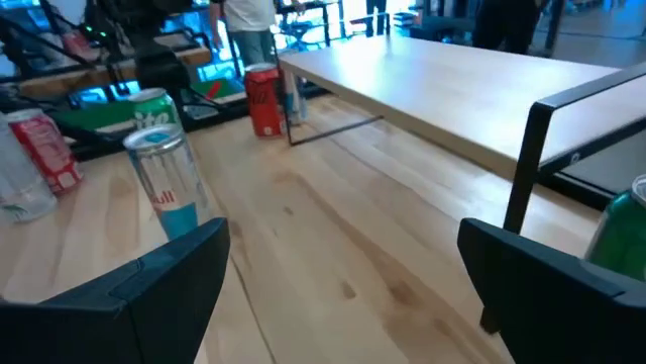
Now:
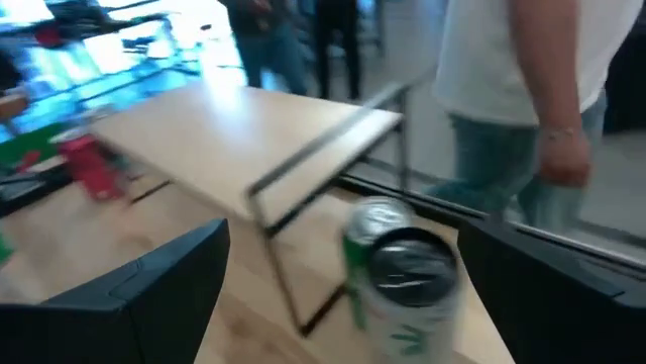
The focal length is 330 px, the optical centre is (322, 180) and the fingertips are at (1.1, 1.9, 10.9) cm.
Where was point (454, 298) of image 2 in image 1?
out of view
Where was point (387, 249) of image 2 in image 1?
out of view
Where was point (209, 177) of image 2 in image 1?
[427, 109]
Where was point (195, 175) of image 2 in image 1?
[409, 106]
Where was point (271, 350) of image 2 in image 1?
[442, 329]
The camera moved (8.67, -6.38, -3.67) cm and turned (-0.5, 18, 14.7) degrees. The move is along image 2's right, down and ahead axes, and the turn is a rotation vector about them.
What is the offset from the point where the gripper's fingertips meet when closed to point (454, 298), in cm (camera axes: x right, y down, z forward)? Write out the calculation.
In image 1: out of view, so can't triangulate
Estimated depth ≈ 16.0 cm
Right of the camera = (x - centre x) × depth / focal length = (454 - 322) × 16.0 / 330 = 6.4 cm
Down from the camera = (y - centre y) × depth / focal length = (298 - 180) × 16.0 / 330 = 5.7 cm
Offset = (right, down, depth) - fingertips = (6.4, 5.7, 16.0) - (1.1, 1.9, 10.9) = (5.3, 3.8, 5.1) cm
Would closing now pinch that exact spot? no
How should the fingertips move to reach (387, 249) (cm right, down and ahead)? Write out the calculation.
In image 1: out of view, so can't triangulate
Estimated depth ≈ 19.1 cm
Right of the camera = (x - centre x) × depth / focal length = (387 - 322) × 19.1 / 330 = 3.8 cm
Down from the camera = (y - centre y) × depth / focal length = (249 - 180) × 19.1 / 330 = 4.0 cm
Offset = (right, down, depth) - fingertips = (3.8, 4.0, 19.1) - (1.1, 1.9, 10.9) = (2.7, 2.1, 8.2) cm
Would closing now pinch that exact spot? no
